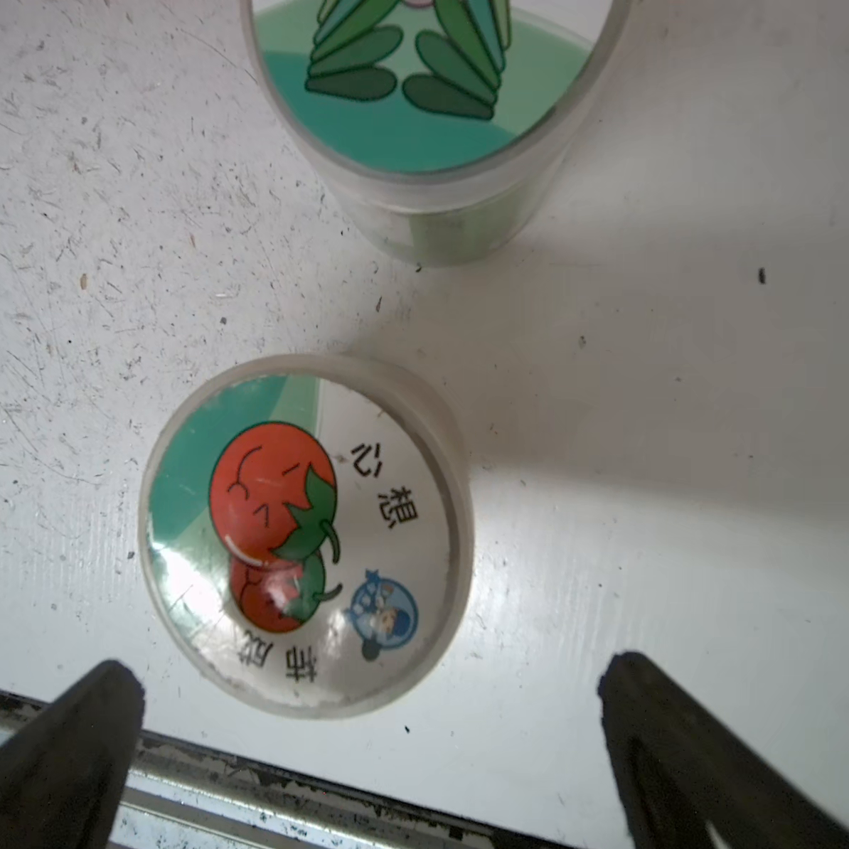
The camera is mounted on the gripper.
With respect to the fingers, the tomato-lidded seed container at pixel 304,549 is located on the left.
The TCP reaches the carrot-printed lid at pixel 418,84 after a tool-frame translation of 1 cm right, 10 cm up and 6 cm forward.
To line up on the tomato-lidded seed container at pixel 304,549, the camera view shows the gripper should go up.
